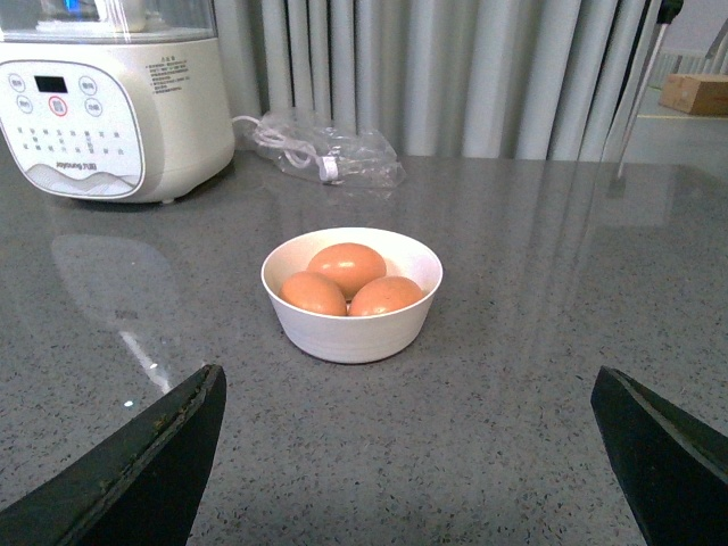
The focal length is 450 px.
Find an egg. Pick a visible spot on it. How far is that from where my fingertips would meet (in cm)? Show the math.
Where the fingertips would meet: pixel (400, 380), depth ≈ 10.0 cm
Egg: pixel (388, 295), depth ≈ 27.7 cm
Ahead = object depth - fingertip depth = 27.7 - 10.0 = 17.7 cm
Right of the fingertips ≈ 0.7 cm
Down from the fingertips ≈ -1.3 cm
Distance = √(ahead² + right² + down²) = √(17.7² + 0.7² + (-1.3)²) = 17.8 cm
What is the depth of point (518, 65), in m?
0.644
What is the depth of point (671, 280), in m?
0.379
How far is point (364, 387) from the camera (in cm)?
26.9
